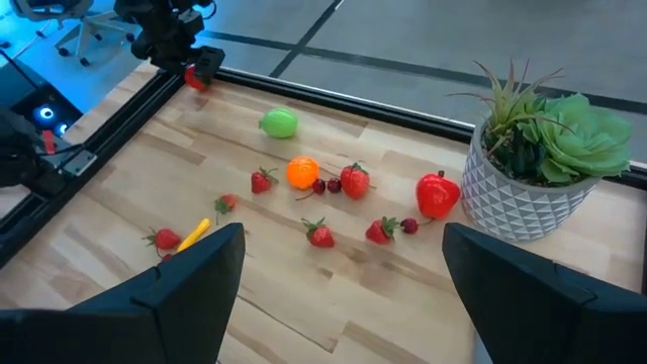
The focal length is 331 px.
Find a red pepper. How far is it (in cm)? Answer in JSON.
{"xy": [437, 195], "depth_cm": 43.1}
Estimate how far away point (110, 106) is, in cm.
76.5
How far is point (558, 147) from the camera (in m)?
0.313
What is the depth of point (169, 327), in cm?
6.1
